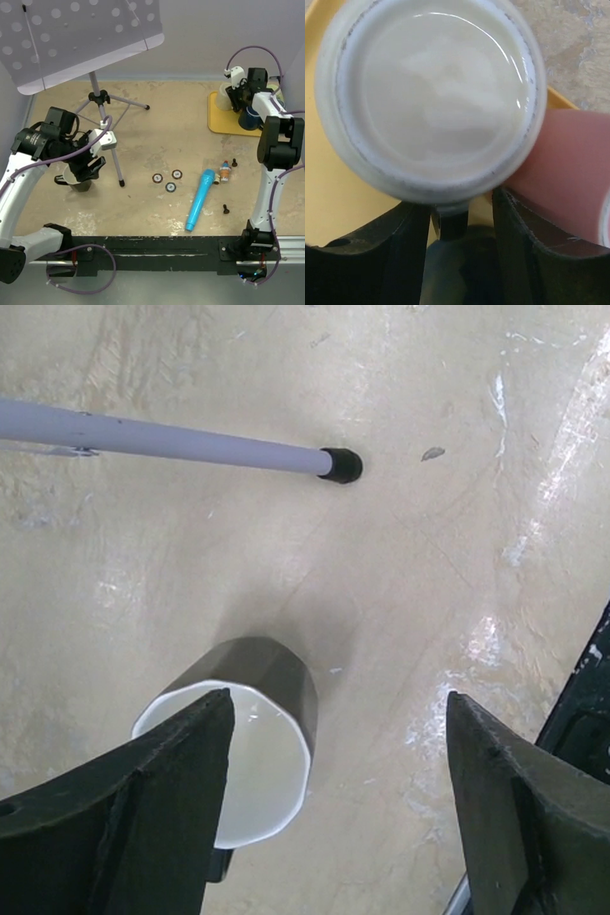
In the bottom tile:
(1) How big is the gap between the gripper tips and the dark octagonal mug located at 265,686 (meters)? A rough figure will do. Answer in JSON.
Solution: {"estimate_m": 0.11}
